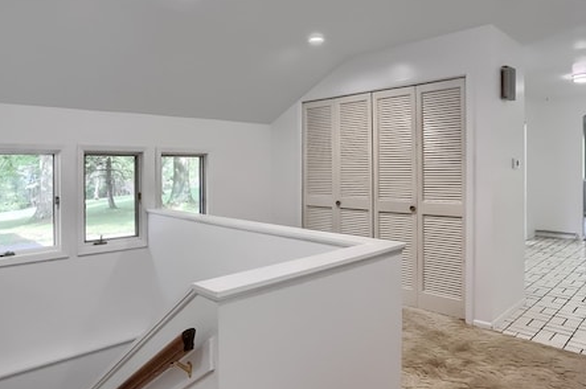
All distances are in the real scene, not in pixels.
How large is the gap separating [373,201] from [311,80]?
155cm

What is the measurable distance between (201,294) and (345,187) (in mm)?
3274

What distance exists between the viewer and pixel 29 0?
249 centimetres

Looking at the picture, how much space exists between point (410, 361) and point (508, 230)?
5.28 feet

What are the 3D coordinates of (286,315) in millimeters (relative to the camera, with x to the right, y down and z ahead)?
(-31, 477, 1692)

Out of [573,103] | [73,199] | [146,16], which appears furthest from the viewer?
[573,103]

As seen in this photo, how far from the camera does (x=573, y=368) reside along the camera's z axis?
301 cm

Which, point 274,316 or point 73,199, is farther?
point 73,199

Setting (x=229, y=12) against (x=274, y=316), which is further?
(x=229, y=12)

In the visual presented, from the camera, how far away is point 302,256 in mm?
2523

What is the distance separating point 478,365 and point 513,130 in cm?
210

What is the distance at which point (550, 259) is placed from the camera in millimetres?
6102

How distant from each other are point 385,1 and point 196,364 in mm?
2744

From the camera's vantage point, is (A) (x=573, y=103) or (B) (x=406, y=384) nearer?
(B) (x=406, y=384)

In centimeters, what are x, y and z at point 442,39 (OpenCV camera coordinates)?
(134, -141, 375)

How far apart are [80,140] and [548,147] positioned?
750cm

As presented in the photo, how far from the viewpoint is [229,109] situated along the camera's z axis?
4.66m

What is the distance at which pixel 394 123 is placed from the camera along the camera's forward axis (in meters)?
4.13

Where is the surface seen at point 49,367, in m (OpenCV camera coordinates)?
(-2.12, 1.49, 3.60)

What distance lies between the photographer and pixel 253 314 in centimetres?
156

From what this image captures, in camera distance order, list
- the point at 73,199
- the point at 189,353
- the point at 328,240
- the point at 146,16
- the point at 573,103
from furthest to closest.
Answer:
the point at 573,103
the point at 73,199
the point at 146,16
the point at 328,240
the point at 189,353

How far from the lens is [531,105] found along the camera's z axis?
24.7 ft

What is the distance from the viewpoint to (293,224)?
17.1ft
